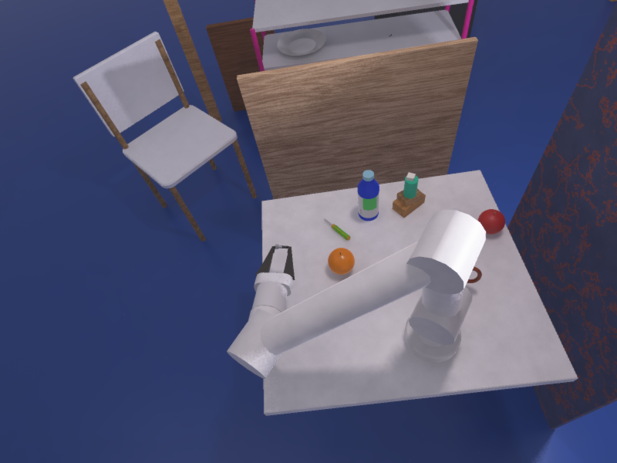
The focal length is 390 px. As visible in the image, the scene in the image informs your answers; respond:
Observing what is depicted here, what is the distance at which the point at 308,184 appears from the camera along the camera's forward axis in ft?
5.234

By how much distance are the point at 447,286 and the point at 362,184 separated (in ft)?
1.617

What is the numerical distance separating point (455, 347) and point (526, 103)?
6.928ft

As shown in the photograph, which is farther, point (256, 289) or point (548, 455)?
point (548, 455)

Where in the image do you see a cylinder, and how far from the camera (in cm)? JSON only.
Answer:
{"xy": [410, 187], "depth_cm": 110.0}

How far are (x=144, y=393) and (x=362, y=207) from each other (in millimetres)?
1271

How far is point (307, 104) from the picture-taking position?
128.9 centimetres

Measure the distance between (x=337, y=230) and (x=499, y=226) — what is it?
441mm

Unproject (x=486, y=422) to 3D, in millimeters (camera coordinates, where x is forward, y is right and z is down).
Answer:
(1458, 660, 709)

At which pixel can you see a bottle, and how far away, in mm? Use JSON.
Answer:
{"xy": [368, 197], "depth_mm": 1092}

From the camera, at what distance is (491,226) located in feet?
3.474

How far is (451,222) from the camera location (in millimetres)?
643

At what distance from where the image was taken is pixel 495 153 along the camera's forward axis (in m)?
2.222

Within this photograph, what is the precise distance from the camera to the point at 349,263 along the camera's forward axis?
104.3 centimetres

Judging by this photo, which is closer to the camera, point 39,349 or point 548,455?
point 548,455

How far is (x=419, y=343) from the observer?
91.6cm

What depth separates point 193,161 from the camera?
1811mm

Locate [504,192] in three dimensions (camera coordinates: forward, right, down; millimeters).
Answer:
(2055, 1028, -204)

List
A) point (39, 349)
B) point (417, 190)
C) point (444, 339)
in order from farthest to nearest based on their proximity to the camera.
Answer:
point (39, 349)
point (417, 190)
point (444, 339)
